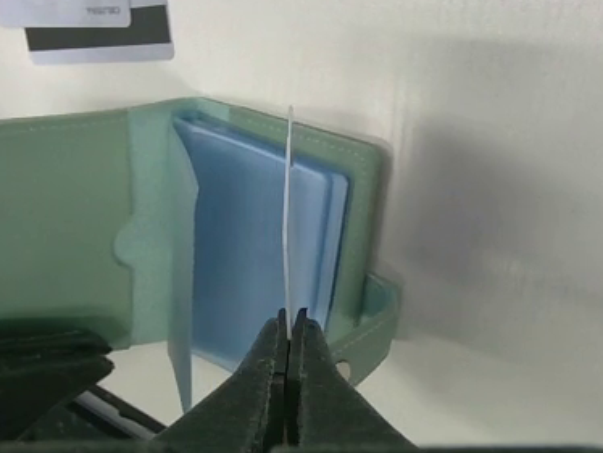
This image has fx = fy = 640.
**Question:** depth of the card holder seen at column 28, row 231
**Answer:** The depth of the card holder seen at column 28, row 231 is 211 mm.

**Question:** Does the pocket seen at column 237, row 249 lie farther from the camera than the spot at pixel column 416, row 52? Yes or no?
**Answer:** yes

**Question:** Camera-to-spot at pixel column 191, row 187 range?
**Answer:** The camera is separated from the spot at pixel column 191, row 187 by 210 mm.

